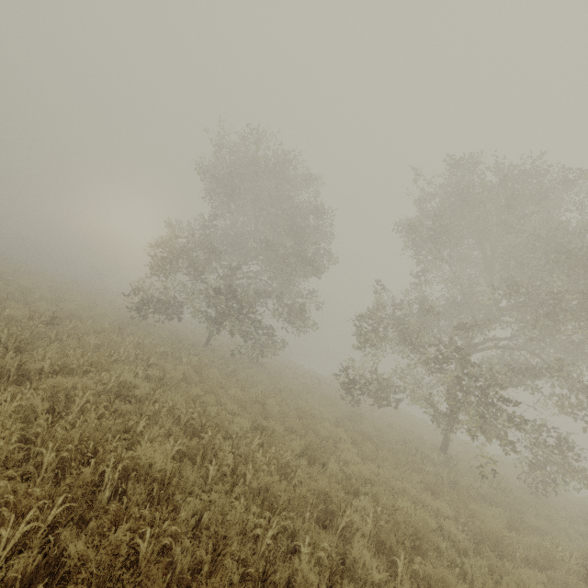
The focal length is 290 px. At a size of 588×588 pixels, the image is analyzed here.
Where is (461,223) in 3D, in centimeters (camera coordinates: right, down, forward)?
(853, -357, 1495)

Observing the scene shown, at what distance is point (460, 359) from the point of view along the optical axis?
10.2m

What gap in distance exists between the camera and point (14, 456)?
3.59m

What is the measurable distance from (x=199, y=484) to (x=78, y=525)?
156cm

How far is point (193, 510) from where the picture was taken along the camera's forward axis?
4059 mm

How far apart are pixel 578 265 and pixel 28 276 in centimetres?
3123

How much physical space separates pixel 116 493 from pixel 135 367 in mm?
5052

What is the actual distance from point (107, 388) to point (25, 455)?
2617 mm

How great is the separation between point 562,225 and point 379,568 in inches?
530

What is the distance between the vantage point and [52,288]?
800 inches

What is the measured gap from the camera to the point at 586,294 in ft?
29.8

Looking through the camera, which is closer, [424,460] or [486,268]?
[424,460]

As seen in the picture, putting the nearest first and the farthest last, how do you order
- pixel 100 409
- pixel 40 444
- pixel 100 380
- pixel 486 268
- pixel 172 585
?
pixel 172 585 → pixel 40 444 → pixel 100 409 → pixel 100 380 → pixel 486 268

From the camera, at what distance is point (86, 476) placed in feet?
11.9

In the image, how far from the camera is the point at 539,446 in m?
10.9

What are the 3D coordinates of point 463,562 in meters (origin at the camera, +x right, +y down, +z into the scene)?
(3.27, 5.19, 5.68)

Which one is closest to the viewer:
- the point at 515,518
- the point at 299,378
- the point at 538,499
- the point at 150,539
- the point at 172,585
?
the point at 150,539

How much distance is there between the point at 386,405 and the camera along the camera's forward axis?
48.8ft

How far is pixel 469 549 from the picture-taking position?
569 centimetres

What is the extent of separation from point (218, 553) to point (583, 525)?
45.8ft

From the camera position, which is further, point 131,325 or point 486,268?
point 131,325

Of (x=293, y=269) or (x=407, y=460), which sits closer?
(x=407, y=460)
